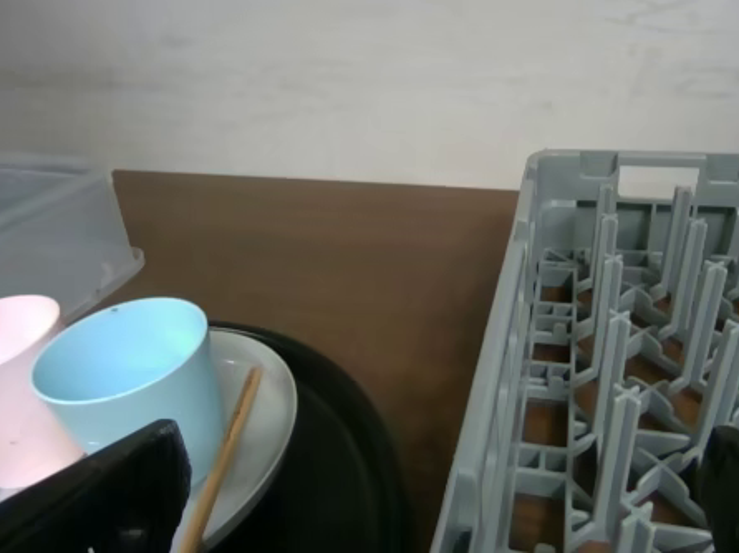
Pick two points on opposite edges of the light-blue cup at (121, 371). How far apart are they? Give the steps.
Physical size ≈ 8.4 cm
Edges: (46, 349), (220, 402)
Size in pixels = √((220 − 46)² + (402 − 349)²) = 182 px
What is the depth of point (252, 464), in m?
0.29
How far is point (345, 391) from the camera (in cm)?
32.3
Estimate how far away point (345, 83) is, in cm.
61.9
